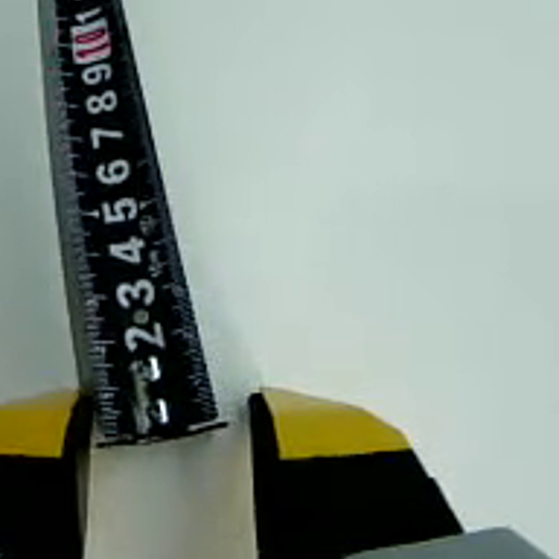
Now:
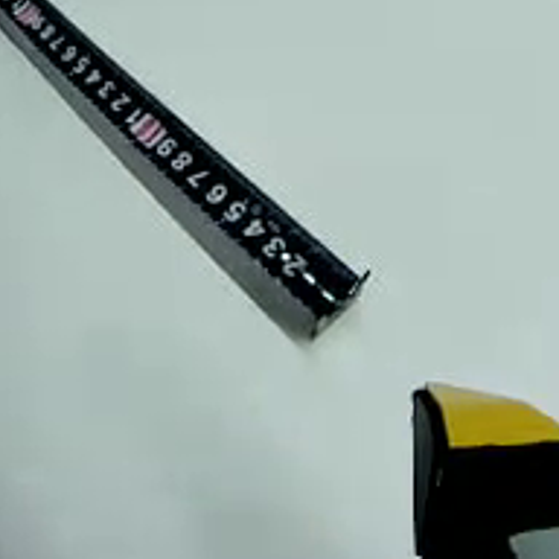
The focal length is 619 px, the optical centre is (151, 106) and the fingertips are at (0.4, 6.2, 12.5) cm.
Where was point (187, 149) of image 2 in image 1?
[117, 90]
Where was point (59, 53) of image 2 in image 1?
out of view
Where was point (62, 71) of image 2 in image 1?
out of view
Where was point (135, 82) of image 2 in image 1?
out of view
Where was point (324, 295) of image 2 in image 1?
[154, 407]
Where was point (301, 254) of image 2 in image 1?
[163, 327]
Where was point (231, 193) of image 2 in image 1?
[131, 181]
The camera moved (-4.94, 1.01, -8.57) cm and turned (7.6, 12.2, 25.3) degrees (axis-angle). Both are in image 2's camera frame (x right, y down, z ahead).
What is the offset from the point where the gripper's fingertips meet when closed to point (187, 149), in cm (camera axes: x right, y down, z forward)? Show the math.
In image 1: (117, 90)
Lens distortion: small
Corrected for the turn = (117, 90) rotated by (-7.6, -12.2, -25.3) degrees = (-1, 217)
Parallax in x = -1 - 187 = -188 px
Pixels from centre = -1 - 151 = -152 px
Depth = (focal length × move right - pixels from centre × move ahead) / parallax = (619 × (-4.94) - (-152) × (-8.57)) / (-188) = (-3057.86 - 1302.64) / (-188) = -4360.5 / (-188) = 23.2 cm
Right of the camera = (x - centre x) × depth / focal length = (187 - 151) × 23.2 / 619 = 1.3 cm
Down from the camera = (y - centre y) × depth / focal length = (149 - 106) × 23.2 / 619 = 1.6 cm
Offset = (right, down, depth) - fingertips = (1.3, 1.6, 23.2) - (0.4, 6.2, 12.5) = (0.9, -4.6, 10.7) cm
Is that point where the fingertips would close? no
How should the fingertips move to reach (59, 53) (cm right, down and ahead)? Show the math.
In image 1: out of view, so can't triangulate
Depth ≈ 27.9 cm
Right of the camera = (x - centre x) × depth / focal length = (59 - 151) × 27.9 / 619 = -4.1 cm
Down from the camera = (y - centre y) × depth / focal length = (53 - 106) × 27.9 / 619 = -2.4 cm
Offset = (right, down, depth) - fingertips = (-4.1, -2.4, 27.9) - (0.4, 6.2, 12.5) = (-4.5, -8.6, 15.4) cm
Is that point where the fingertips would close? no
